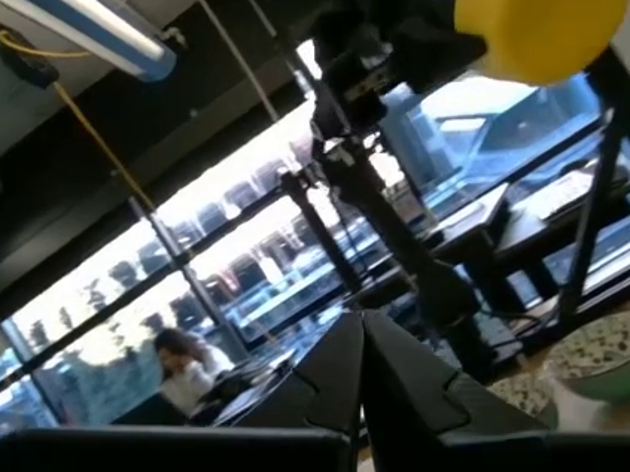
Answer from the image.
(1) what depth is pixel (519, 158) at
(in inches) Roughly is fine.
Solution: 123
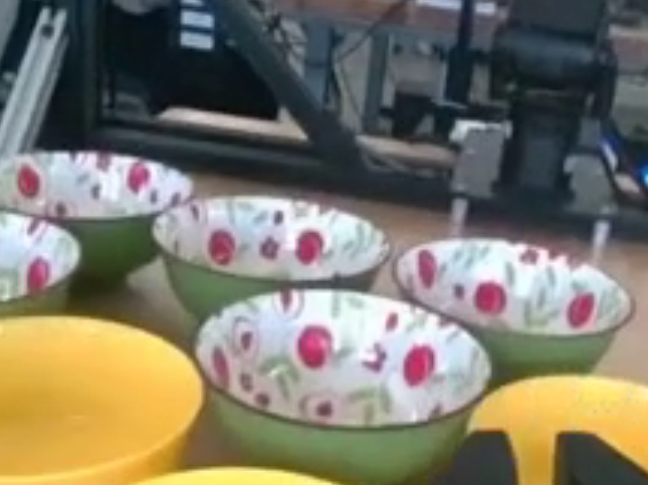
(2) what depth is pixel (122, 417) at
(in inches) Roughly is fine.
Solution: 16
